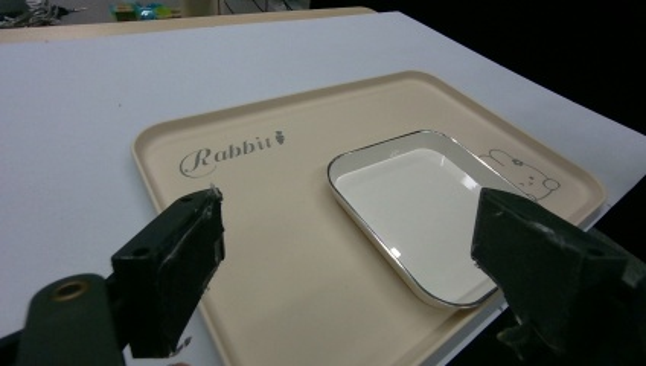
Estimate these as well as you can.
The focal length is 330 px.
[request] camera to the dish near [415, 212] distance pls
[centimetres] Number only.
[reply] 28.0
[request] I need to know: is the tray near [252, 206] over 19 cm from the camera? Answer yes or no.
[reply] Yes.
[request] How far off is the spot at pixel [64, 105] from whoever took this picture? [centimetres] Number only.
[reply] 31.0
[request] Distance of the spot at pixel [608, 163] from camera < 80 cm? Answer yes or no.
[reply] Yes.
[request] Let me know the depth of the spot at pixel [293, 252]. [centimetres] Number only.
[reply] 23.4
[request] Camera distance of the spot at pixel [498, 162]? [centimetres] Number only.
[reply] 35.1
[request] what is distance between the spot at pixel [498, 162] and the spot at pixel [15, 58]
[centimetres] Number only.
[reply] 52.9
